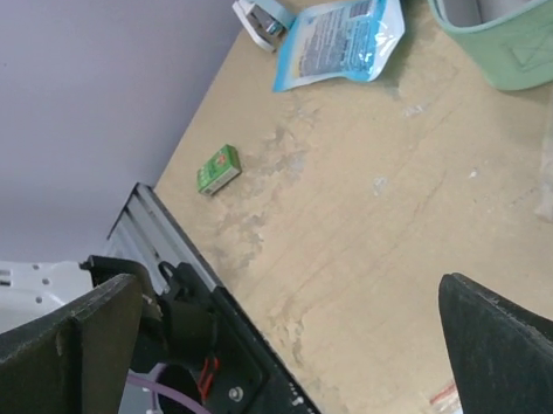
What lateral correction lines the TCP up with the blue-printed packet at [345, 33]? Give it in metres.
right by 0.051
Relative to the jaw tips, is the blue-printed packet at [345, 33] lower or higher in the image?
higher
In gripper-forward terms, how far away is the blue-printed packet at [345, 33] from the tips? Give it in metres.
0.375
